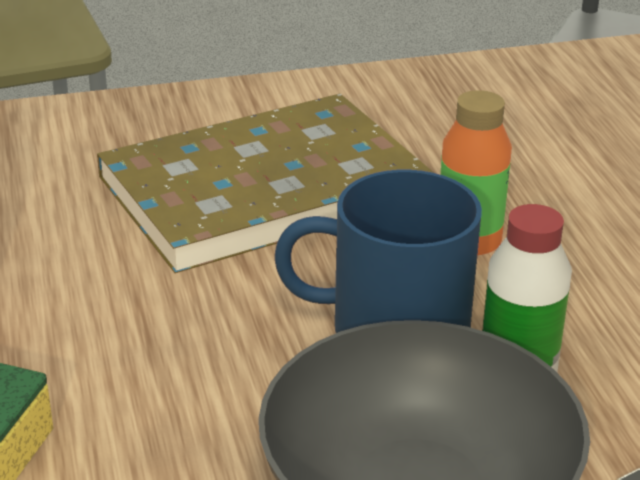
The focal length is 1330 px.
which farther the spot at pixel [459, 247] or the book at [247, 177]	the book at [247, 177]
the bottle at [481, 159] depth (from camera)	84.3 centimetres
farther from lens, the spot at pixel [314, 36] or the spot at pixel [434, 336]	the spot at pixel [314, 36]
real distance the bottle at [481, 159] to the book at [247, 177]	17.3 centimetres
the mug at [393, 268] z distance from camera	74.5 centimetres
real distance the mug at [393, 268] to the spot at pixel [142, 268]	19.9 centimetres
